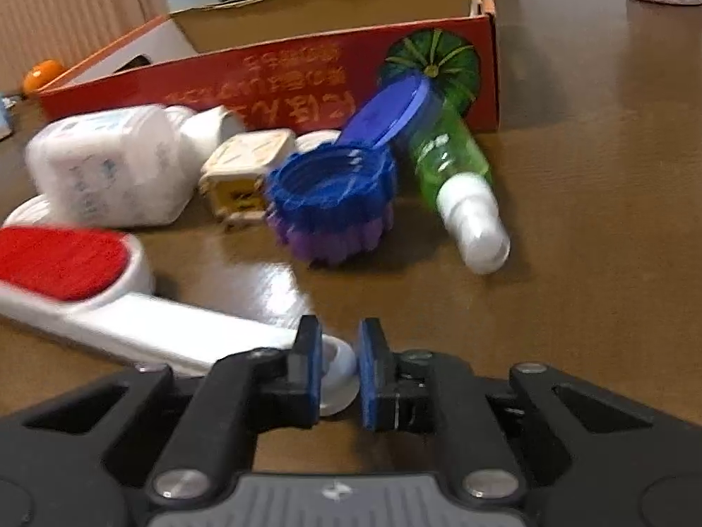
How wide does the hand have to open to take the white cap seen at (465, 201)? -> 2.0 cm
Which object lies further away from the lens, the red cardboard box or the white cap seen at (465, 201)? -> The red cardboard box
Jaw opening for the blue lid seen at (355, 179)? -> 5.3 cm
